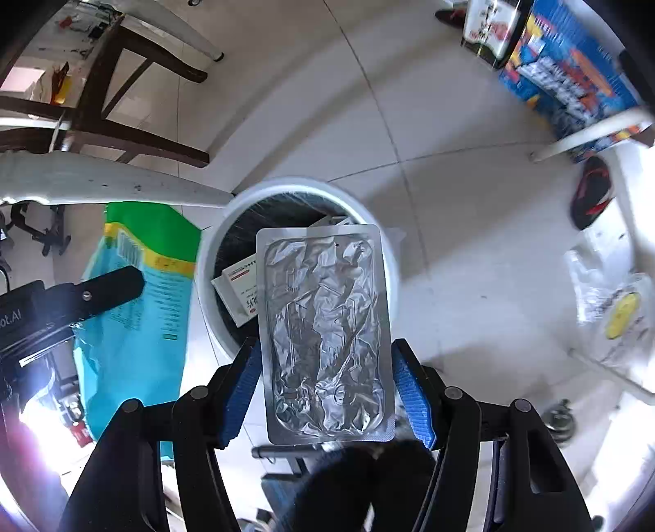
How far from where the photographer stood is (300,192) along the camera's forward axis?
261 mm

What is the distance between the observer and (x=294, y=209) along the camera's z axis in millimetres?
319

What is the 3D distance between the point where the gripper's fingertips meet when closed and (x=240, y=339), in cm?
22.2

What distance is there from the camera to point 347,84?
45.9 cm

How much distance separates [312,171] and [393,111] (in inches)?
8.95

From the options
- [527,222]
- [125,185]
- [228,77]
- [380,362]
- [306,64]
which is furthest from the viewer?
[228,77]

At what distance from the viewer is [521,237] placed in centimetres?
40.1

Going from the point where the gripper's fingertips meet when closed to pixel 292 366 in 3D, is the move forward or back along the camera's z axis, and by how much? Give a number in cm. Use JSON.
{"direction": "back", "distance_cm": 2.2}

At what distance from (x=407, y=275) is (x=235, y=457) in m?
0.856

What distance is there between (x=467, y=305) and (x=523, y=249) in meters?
0.177

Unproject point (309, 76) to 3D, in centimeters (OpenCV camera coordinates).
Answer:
(-4.0, -50.7, 48.0)

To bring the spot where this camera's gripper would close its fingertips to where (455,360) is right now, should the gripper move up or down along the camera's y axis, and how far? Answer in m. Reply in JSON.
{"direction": "down", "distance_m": 0.139}

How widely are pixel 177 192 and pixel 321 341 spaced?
0.426m

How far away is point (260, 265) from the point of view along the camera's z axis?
118 mm

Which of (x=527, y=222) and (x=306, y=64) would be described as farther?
(x=306, y=64)

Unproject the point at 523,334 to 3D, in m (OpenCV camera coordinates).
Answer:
(0.436, 0.121, 0.418)

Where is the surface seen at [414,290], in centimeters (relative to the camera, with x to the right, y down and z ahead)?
(17.8, 2.3, 48.2)

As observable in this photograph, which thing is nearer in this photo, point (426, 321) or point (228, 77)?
point (426, 321)

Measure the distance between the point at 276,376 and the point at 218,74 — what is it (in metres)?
0.886

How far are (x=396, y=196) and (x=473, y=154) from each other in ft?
0.655

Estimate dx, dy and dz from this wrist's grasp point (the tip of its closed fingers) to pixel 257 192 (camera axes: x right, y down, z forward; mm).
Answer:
(-77, -135, 138)

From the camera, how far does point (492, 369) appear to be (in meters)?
0.447

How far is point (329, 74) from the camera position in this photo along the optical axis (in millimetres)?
466

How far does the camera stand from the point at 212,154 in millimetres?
583

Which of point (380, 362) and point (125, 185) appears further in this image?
point (125, 185)

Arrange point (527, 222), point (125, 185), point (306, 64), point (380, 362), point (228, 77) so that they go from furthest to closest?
point (228, 77)
point (306, 64)
point (527, 222)
point (125, 185)
point (380, 362)

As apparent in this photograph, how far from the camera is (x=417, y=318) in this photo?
48.7 cm
